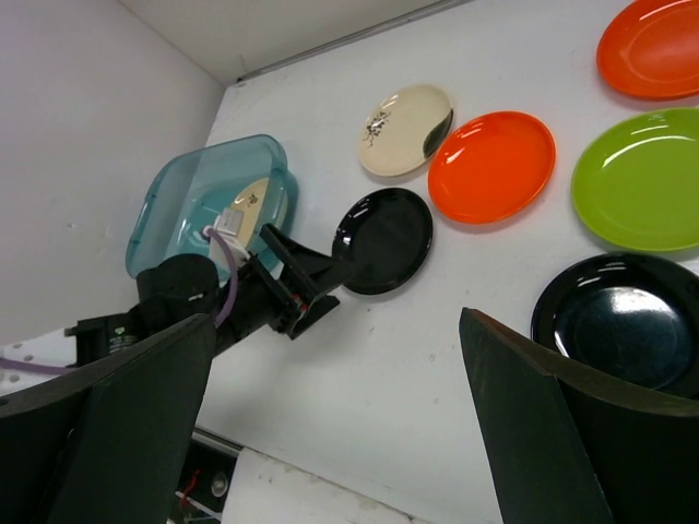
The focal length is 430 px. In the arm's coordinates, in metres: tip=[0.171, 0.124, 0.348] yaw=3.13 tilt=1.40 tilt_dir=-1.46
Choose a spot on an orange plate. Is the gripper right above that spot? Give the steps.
Orange plate: at (492, 168)
Going straight down, the gripper lands at: (547, 424)
Error right in the image ≈ -0.001 m
Error up in the image ≈ 0.290 m
Image right, in the arm's axes = (cos(yaw), sin(yaw)) = (cos(3.13), sin(3.13)) = (-1.000, 0.012)
Image up, in the arm's axes = (-sin(yaw), cos(yaw)) = (-0.012, -1.000)
Move = error right × image right + error up × image up = -0.001 × (-1.000, 0.012) + 0.290 × (-0.012, -1.000) = (-0.002, -0.290) m
Target = tip + move = (0.171, 0.124) + (-0.002, -0.290) = (0.169, -0.166) m
Distance to move = √((-0.002)² + (-0.290)²) = 0.290 m
Lined up (within 0.02 m)? 0.290 ≥ 0.02, so no
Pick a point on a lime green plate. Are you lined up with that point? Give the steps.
Lime green plate: at (637, 175)
Going straight down, the gripper lands at: (547, 424)
Error right in the image ≈ 0.131 m
Error up in the image ≈ 0.220 m
Image right, in the arm's axes = (cos(yaw), sin(yaw)) = (cos(3.13), sin(3.13)) = (-1.000, 0.012)
Image up, in the arm's axes = (-sin(yaw), cos(yaw)) = (-0.012, -1.000)
Move = error right × image right + error up × image up = 0.131 × (-1.000, 0.012) + 0.220 × (-0.012, -1.000) = (-0.134, -0.218) m
Target = tip + move = (0.171, 0.124) + (-0.134, -0.218) = (0.037, -0.094) m
Distance to move = √((-0.134)² + (-0.218)²) = 0.256 m
Lined up (within 0.02 m)? 0.256 ≥ 0.02, so no
